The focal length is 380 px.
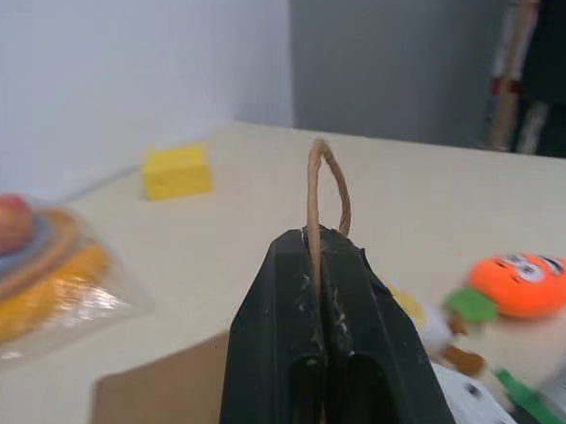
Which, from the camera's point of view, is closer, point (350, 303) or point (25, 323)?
point (350, 303)

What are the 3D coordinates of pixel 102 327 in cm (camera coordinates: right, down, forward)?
(-17.2, 11.1, 36.1)

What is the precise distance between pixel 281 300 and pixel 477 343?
12.57 inches

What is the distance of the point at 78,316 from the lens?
1.173ft

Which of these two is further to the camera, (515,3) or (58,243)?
(515,3)

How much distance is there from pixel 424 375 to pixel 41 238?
46.2cm

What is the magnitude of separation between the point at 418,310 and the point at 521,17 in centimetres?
84.6

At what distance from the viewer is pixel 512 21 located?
84.5 centimetres

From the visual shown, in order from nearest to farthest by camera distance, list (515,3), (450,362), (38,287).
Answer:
(450,362) < (38,287) < (515,3)

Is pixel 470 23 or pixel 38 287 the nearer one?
pixel 38 287

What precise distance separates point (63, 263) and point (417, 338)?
0.415 meters

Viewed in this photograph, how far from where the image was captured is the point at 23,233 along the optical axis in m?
0.421

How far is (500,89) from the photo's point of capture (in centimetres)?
89.4

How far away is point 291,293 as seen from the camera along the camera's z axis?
6.6cm

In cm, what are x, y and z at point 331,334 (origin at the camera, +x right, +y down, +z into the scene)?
(0.8, 2.0, 6.1)

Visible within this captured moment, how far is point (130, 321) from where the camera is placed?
36.9 centimetres

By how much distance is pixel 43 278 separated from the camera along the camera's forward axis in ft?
1.215

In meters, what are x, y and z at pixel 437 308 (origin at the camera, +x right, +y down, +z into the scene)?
(0.143, 0.090, 0.357)

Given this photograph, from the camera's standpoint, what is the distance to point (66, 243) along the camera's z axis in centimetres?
41.5

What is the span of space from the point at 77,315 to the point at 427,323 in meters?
0.312

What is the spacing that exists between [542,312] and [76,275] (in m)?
0.425

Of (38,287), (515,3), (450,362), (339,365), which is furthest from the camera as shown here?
(515,3)

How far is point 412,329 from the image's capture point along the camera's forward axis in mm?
64
